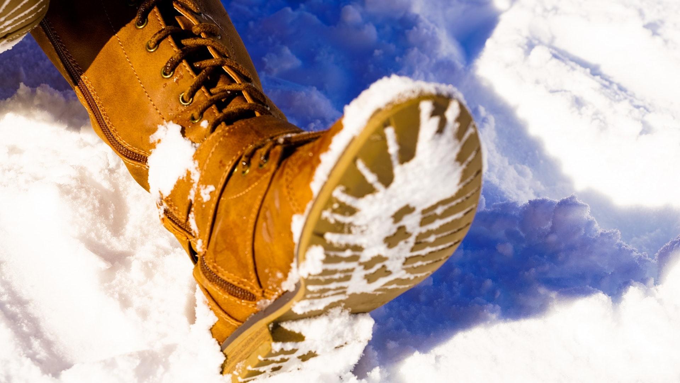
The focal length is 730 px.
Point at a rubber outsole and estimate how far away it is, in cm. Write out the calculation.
Location: (373, 226)
Edges: (234, 382), (469, 114)
Size in the image = sqrt((469 - 234)^2 + (382 - 114)^2) = 356 px
Real size: about 22.7 cm
Distance from the camera = focal length * real size / size in the image = 730 * 22.7 / 356 = 46.5 cm
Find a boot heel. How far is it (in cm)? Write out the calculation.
Location: (264, 353)
Edges: (222, 366), (304, 340)
Size in the image = sqrt((304 - 222)^2 + (366 - 340)^2) = 86 px
Real size: about 6.3 cm
Distance from the camera = focal length * real size / size in the image = 730 * 6.3 / 86 = 53.5 cm
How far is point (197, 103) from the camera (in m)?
0.607
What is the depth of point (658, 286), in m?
0.747
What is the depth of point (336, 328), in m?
0.551
